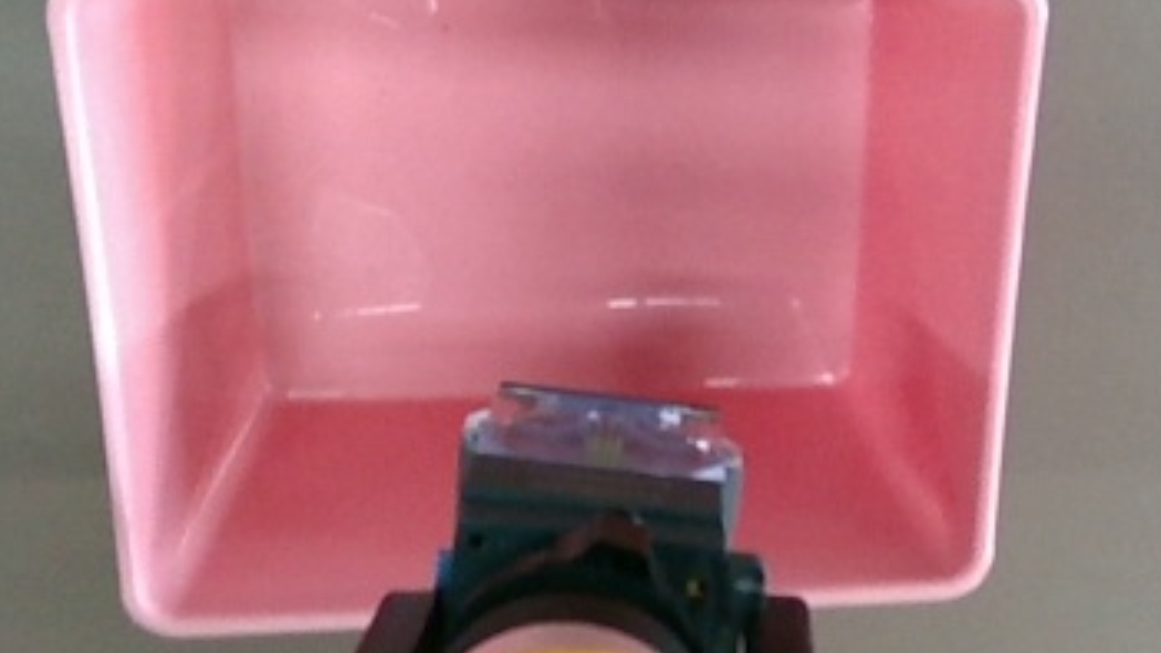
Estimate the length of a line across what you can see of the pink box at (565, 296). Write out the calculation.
Real span ≈ 14.3 cm
Edge pixels: (87, 296), (1013, 296)
Apparent span = 1013 − 87 = 926 px
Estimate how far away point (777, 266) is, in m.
0.278
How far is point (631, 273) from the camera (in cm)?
27.4
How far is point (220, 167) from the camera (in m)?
0.245
